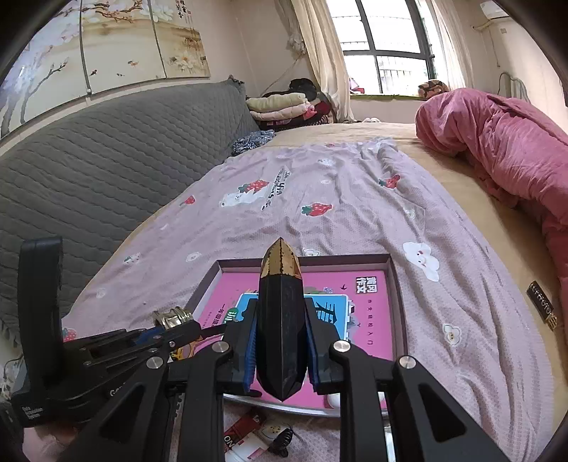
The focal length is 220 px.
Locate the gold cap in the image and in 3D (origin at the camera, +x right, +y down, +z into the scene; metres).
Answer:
(174, 317), at (-0.100, 0.064, 0.178)

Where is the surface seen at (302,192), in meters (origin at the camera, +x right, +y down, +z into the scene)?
(0.055, -0.154, 0.579)

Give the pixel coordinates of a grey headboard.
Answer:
(107, 171)

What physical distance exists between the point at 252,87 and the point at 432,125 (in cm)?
217.4

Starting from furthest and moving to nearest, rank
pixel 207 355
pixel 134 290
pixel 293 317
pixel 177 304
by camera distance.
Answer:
pixel 134 290 > pixel 177 304 > pixel 293 317 > pixel 207 355

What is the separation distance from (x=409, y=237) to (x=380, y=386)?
1.214 ft

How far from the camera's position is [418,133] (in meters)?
0.759

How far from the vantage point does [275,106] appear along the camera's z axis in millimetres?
1554

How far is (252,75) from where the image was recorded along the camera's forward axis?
2058 mm

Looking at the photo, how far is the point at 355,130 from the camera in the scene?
1187 millimetres

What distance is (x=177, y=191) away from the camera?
89.0 centimetres

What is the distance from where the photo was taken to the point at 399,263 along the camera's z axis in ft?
1.027

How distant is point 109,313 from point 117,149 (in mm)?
624

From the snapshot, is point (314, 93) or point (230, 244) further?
point (314, 93)

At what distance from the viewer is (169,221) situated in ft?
2.061

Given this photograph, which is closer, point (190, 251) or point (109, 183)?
point (190, 251)

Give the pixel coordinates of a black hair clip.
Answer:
(282, 439)

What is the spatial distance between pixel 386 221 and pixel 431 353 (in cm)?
28.0

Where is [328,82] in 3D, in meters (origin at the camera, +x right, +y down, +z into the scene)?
(0.521, -1.853, 1.865)

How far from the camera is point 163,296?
371 millimetres
